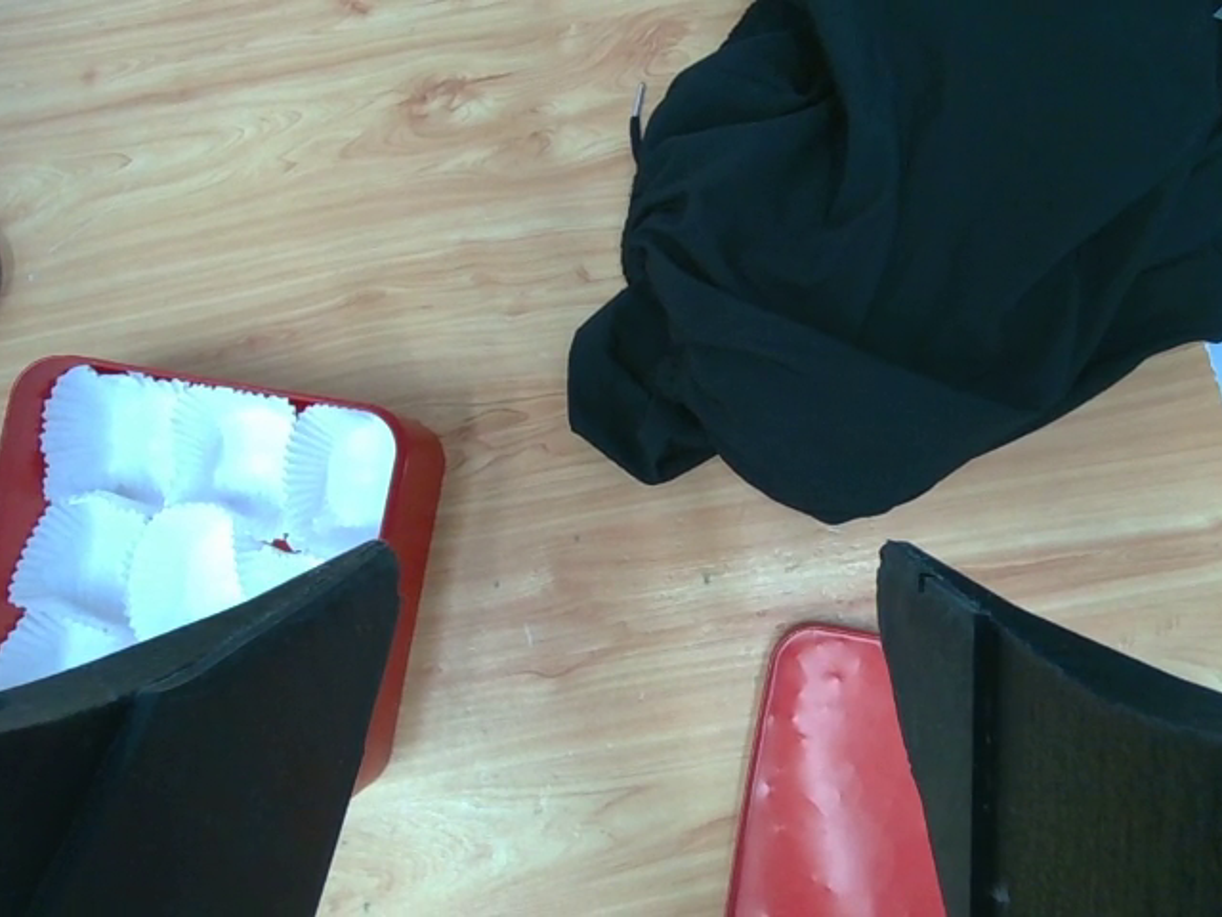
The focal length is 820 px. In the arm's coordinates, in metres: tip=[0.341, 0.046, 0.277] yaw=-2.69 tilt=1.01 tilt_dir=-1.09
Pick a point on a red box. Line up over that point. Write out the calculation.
Red box: at (16, 501)
Where the gripper would land: (680, 570)
Gap right in the image ≈ -0.309 m
Gap up in the image ≈ 0.030 m
Image right, in the arm's axes = (cos(yaw), sin(yaw)) = (cos(-2.69), sin(-2.69)) = (-0.900, -0.436)
Image up, in the arm's axes = (-sin(yaw), cos(yaw)) = (0.436, -0.900)
Move = gap right × image right + gap up × image up = -0.309 × (-0.900, -0.436) + 0.030 × (0.436, -0.900) = (0.291, 0.108) m
Target = tip + move = (0.341, 0.046) + (0.291, 0.108) = (0.632, 0.154) m
Distance to move = √(0.291² + 0.108²) = 0.310 m
Already lined up (within 0.02 m)? 0.310 ≥ 0.02, so no
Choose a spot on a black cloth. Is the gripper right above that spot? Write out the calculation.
Black cloth: at (942, 220)
Where the gripper would land: (680, 570)
Gap right in the image ≈ 0.122 m
Gap up in the image ≈ 0.159 m
Image right, in the arm's axes = (cos(yaw), sin(yaw)) = (cos(-2.69), sin(-2.69)) = (-0.900, -0.436)
Image up, in the arm's axes = (-sin(yaw), cos(yaw)) = (0.436, -0.900)
Move = gap right × image right + gap up × image up = 0.122 × (-0.900, -0.436) + 0.159 × (0.436, -0.900) = (-0.040, -0.196) m
Target = tip + move = (0.341, 0.046) + (-0.040, -0.196) = (0.301, -0.150) m
Distance to move = √((-0.040)² + (-0.196)²) = 0.200 m
Lined up (within 0.02 m)? 0.200 ≥ 0.02, so no
